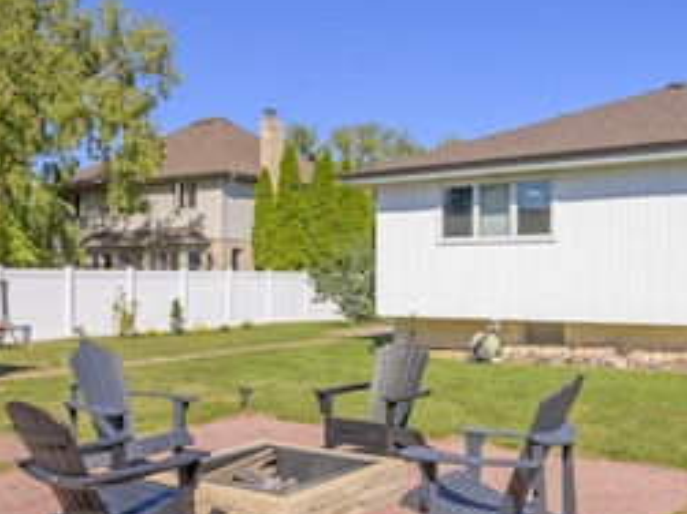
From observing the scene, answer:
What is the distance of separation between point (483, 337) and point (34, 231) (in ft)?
59.0

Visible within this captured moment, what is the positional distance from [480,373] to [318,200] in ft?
69.1

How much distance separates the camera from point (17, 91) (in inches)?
1026

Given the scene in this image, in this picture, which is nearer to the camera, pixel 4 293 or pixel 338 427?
pixel 338 427

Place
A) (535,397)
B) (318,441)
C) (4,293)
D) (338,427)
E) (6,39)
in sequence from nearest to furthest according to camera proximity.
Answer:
(338,427), (318,441), (535,397), (4,293), (6,39)

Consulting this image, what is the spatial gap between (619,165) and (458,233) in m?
3.58

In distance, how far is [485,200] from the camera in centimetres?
1633

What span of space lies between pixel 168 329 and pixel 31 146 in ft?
25.9

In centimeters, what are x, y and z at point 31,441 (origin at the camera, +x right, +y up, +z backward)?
(-171, -102, -413)

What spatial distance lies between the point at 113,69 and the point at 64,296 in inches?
434

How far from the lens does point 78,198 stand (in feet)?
126

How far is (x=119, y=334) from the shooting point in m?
23.2

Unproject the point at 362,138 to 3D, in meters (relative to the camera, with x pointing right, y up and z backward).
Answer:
(1.63, 10.09, -66.92)

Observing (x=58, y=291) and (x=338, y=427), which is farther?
(x=58, y=291)

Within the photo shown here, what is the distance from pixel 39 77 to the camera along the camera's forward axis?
86.4 feet

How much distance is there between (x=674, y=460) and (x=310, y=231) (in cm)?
2676

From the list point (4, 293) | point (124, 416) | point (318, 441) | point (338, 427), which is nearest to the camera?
point (124, 416)

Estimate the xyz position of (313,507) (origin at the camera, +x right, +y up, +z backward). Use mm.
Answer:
(-212, -1757, -5223)

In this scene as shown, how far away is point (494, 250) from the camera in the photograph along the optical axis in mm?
16052

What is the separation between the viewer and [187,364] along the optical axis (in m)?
15.5

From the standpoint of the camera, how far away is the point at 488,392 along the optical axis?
11.6m

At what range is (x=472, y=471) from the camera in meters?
5.88

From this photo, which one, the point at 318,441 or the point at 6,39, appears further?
the point at 6,39
